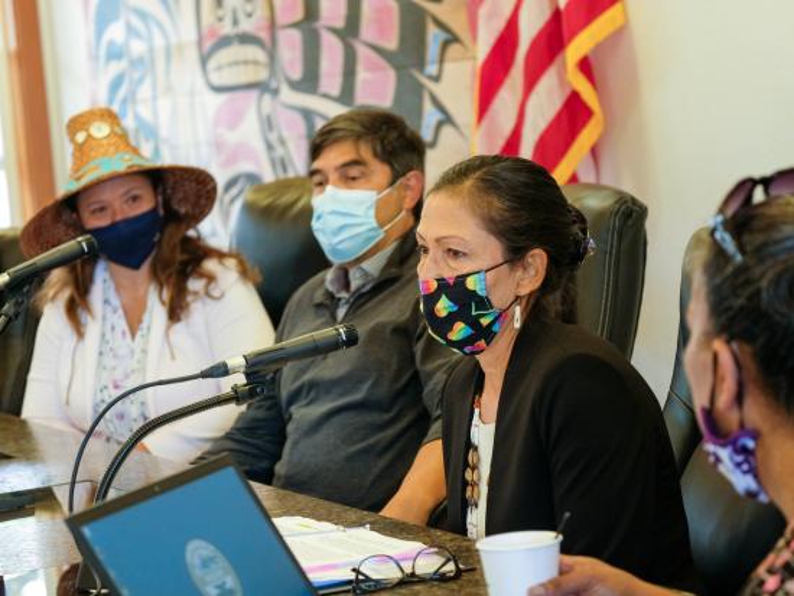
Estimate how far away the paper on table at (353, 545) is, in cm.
238.9
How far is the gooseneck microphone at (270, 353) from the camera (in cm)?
230.0
